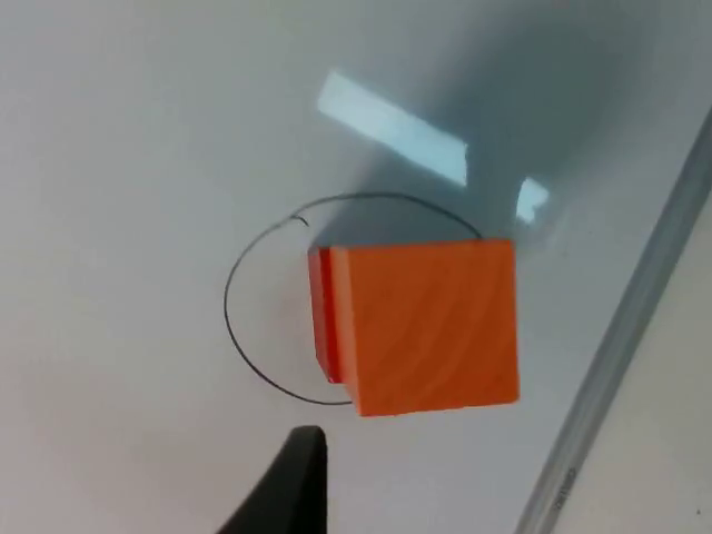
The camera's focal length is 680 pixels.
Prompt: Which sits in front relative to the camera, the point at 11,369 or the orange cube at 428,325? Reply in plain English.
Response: The point at 11,369 and the orange cube at 428,325 differ in depth, and the closer of them is the orange cube at 428,325.

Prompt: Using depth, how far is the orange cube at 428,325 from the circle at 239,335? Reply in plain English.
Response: A string stretched from the orange cube at 428,325 to the circle at 239,335 would measure 12 cm.

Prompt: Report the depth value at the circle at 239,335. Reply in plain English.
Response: Seen from the camera, the circle at 239,335 lies at a depth of 29 cm.

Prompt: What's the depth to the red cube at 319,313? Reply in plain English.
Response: Relative to the camera, the red cube at 319,313 sits at a depth of 26 cm.

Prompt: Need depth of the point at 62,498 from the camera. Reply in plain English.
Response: The point at 62,498 lies at roughly 29 cm from the camera.

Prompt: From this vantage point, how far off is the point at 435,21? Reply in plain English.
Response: The point at 435,21 is at a depth of 29 cm.

